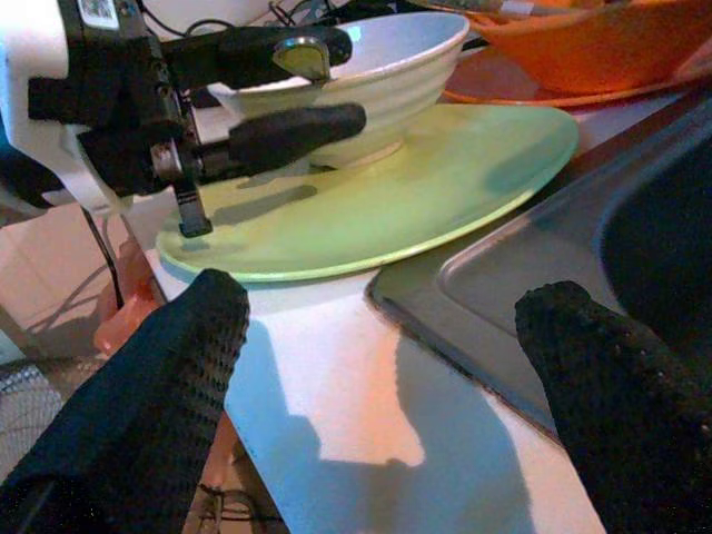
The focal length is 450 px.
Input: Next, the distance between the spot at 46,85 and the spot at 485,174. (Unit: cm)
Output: roughly 18 cm
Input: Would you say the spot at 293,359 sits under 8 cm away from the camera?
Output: No
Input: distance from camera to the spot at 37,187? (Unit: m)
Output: 0.17 m, roughly.
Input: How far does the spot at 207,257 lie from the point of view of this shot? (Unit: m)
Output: I'd say 0.21 m.
